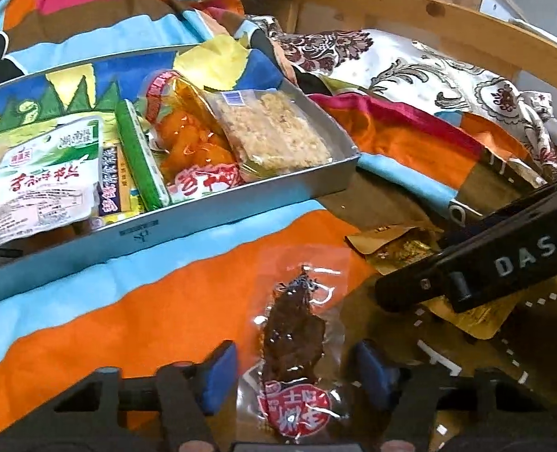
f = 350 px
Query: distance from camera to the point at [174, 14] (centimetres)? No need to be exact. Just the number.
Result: 42
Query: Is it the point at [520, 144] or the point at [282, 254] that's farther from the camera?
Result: point at [520, 144]
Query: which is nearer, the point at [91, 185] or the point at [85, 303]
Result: point at [85, 303]
